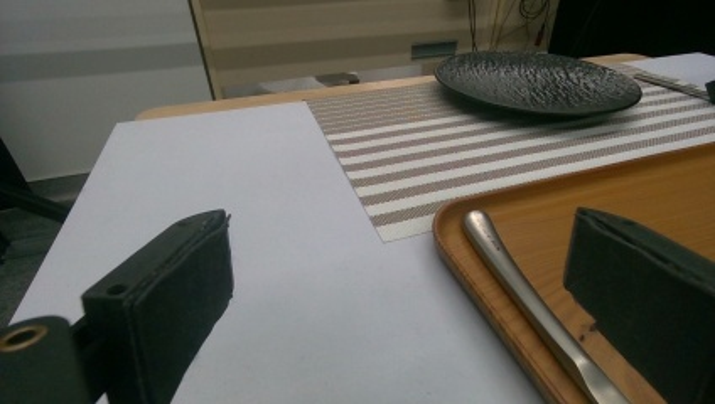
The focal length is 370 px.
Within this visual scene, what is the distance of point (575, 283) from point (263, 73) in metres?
1.44

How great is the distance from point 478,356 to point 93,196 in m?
0.27

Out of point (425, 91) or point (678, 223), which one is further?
point (425, 91)

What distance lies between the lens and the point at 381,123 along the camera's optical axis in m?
0.35

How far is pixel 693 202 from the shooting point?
24.0 cm

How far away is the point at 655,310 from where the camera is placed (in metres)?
0.07

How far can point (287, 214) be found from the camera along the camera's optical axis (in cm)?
23.9

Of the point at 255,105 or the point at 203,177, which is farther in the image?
the point at 255,105

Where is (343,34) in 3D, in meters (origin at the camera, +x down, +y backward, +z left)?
(-0.637, -1.392, 0.059)

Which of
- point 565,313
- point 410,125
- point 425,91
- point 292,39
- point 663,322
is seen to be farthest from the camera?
point 292,39

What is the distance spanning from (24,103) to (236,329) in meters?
1.41

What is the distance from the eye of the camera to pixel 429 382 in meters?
0.15

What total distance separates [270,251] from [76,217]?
0.14m

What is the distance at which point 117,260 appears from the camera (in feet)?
0.68

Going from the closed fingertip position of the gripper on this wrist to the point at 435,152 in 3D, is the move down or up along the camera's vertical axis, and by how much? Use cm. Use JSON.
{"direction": "up", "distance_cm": 4.8}

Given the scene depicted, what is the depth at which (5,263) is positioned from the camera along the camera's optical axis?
103.4cm

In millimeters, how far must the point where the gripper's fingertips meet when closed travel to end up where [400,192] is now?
146

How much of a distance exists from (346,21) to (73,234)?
134.2cm

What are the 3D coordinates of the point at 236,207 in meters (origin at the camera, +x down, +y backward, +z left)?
(0.004, -0.246, 0.082)

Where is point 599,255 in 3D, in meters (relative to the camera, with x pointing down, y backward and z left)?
(0.012, -0.083, -0.055)

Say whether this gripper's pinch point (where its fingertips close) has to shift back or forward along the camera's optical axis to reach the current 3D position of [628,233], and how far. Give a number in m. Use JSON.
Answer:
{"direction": "back", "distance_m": 0.036}

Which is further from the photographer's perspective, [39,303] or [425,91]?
[425,91]

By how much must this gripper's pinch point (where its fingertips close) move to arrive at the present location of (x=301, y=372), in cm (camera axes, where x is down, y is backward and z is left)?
(6.4, -3.8, 3.4)

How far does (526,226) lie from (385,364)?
0.413ft

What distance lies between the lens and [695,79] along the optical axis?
1.498 feet

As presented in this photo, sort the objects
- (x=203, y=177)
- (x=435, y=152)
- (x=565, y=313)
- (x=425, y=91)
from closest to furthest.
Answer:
(x=565, y=313), (x=203, y=177), (x=435, y=152), (x=425, y=91)

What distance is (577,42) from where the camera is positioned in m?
1.34
